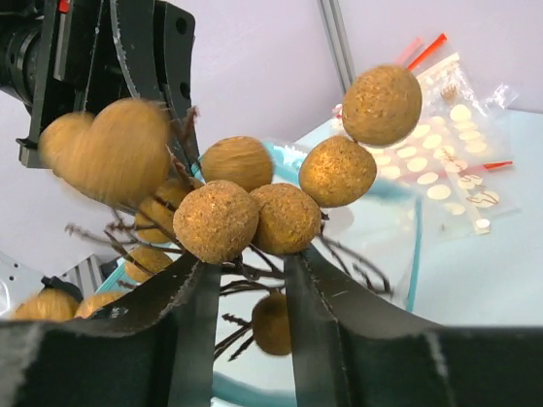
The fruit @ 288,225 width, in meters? 0.018
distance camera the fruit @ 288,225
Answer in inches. 4.4
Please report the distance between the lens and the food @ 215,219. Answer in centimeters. 10.4
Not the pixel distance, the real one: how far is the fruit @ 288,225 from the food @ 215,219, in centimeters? 2.2
